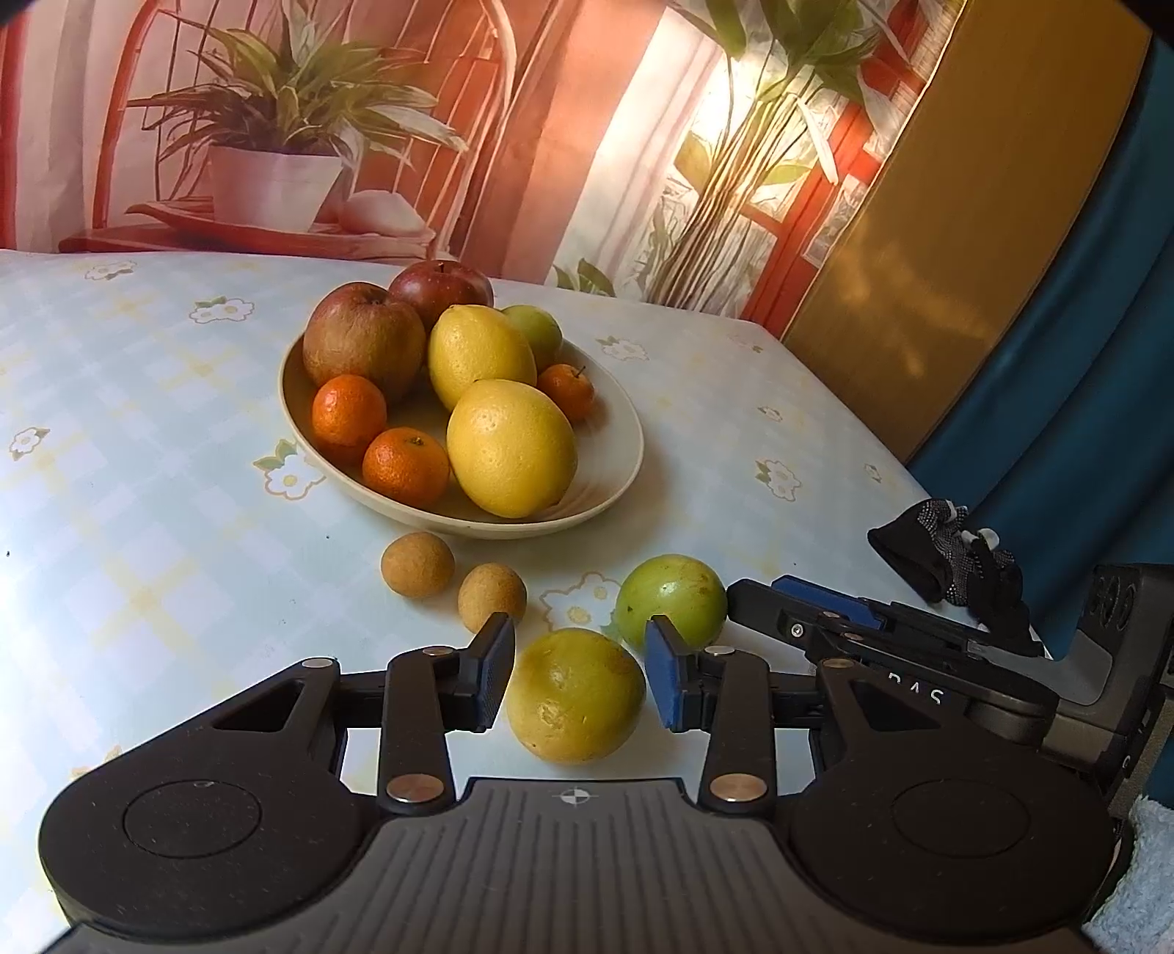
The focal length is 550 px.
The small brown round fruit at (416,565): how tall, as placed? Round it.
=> About 0.02 metres
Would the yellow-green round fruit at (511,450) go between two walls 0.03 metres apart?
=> No
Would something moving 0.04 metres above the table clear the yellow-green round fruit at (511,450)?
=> No
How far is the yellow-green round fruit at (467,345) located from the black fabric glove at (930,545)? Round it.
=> About 0.35 metres
